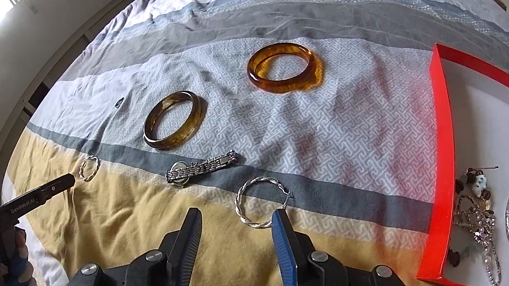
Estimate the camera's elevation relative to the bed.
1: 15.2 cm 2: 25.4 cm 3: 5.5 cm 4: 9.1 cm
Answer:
1
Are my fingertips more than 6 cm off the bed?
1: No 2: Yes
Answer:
1
